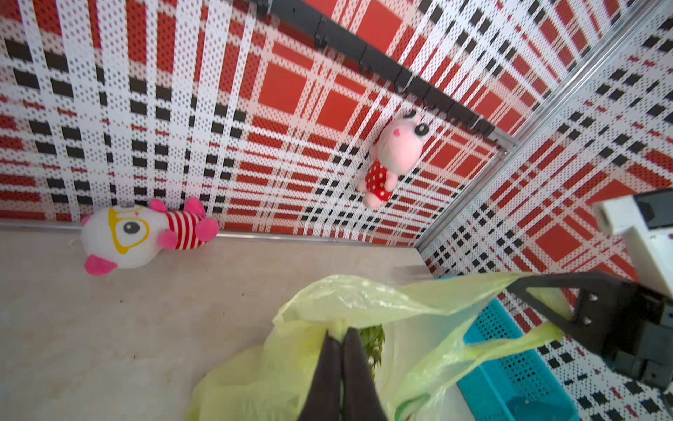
* **depth reading for the spot at (x=187, y=273):** 46.0cm.
* **front-most of the spot at (x=137, y=75), the spot at (x=446, y=185):** The spot at (x=137, y=75).
* **camera-to-spot at (x=216, y=316) distance:** 43.4cm.
* **depth order the spot at (x=92, y=112) vs the spot at (x=270, y=174) - farther:** The spot at (x=270, y=174).
* **the spot at (x=137, y=80) depth (from camera):** 34.1cm.
* **range the spot at (x=187, y=273) to the spot at (x=216, y=316):** 10.0cm.
